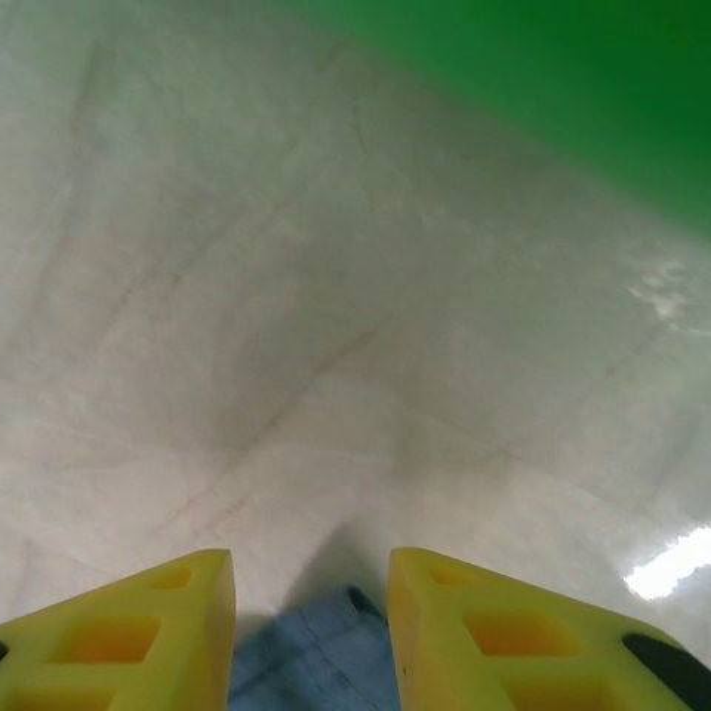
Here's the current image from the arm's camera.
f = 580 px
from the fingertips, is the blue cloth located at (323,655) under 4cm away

yes

